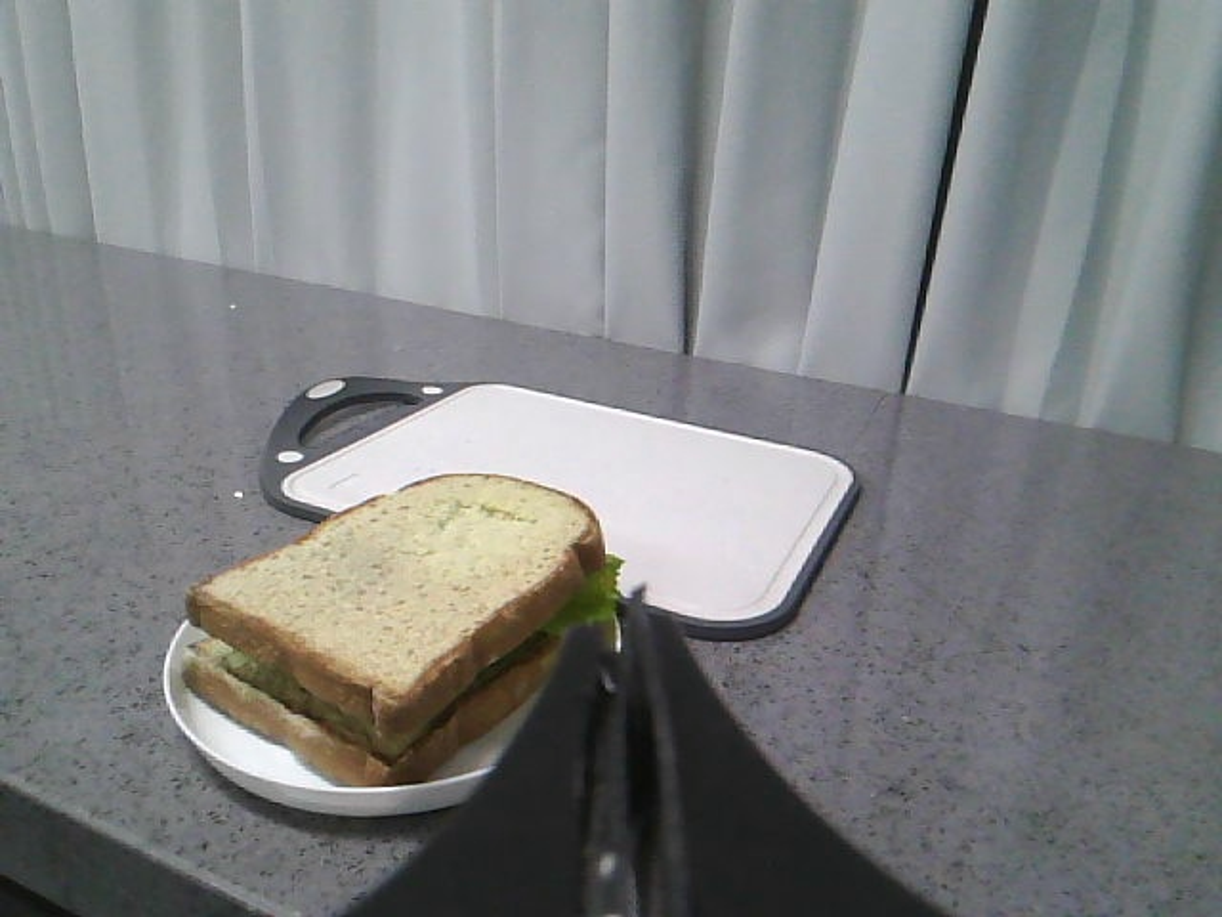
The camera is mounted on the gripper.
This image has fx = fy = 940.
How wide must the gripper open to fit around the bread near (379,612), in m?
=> 0.156 m
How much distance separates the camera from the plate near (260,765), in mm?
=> 348 mm
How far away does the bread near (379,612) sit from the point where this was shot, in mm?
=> 341 mm
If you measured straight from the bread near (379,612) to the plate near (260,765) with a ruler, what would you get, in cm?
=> 7.3 cm
